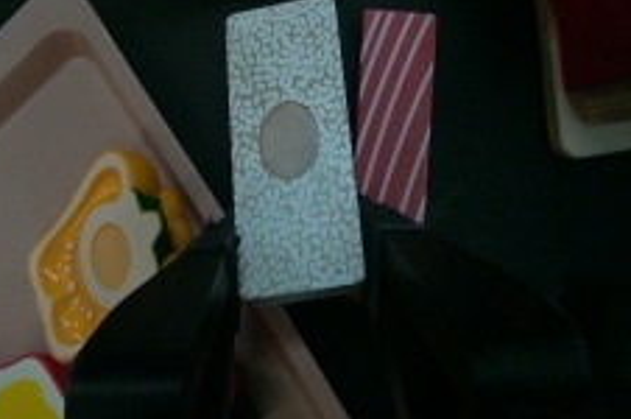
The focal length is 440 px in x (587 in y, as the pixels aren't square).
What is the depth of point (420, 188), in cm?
14.6
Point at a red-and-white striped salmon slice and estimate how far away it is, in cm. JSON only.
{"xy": [397, 99], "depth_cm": 14.8}
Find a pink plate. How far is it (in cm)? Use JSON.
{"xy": [37, 110], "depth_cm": 17.3}
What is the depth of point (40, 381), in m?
0.150
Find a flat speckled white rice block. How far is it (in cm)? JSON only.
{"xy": [294, 146], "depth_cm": 12.7}
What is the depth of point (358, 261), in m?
0.119
